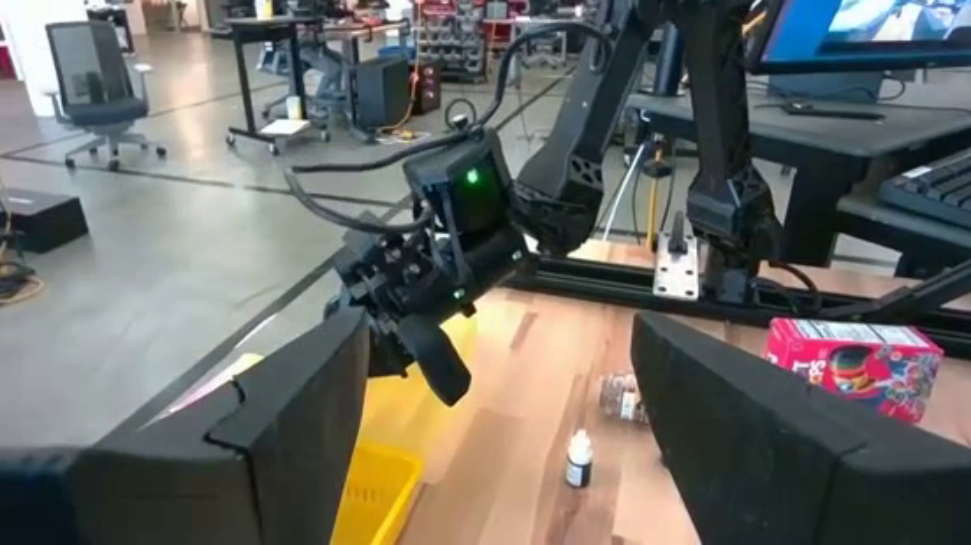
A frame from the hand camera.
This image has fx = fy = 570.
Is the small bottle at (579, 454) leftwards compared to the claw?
Nope

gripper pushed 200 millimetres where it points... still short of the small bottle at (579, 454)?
Yep

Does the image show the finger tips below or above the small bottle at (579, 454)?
Above

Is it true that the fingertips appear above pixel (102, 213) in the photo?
Nope

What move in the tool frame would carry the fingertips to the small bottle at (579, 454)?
88 millimetres right, then 251 millimetres down, then 254 millimetres forward

